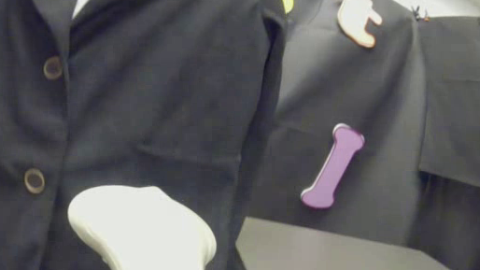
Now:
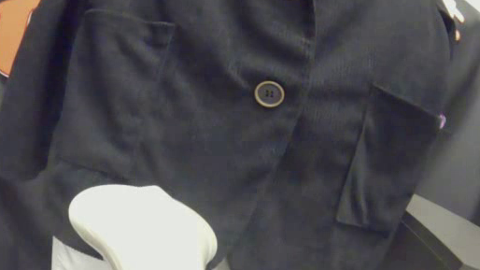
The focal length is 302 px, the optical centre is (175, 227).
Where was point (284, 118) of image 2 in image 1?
[45, 200]
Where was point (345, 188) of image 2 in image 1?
hidden
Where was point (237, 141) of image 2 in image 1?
[17, 222]
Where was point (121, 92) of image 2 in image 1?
out of view
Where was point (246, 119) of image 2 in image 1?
[20, 203]
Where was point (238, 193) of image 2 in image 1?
[24, 266]
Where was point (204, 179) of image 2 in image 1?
[0, 252]
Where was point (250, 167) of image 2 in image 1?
[29, 241]
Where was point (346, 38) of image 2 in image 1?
[106, 105]
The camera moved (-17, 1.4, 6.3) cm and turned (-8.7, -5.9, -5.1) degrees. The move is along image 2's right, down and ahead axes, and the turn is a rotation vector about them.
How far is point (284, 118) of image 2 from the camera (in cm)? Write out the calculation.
Same point in image 1: (45, 200)
Lens distortion: too large to triangulate
Depth by eye ≈ 20.3 cm
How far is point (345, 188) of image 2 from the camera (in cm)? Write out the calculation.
Same point in image 1: hidden, so can't triangulate
Depth by eye ≈ 23.1 cm
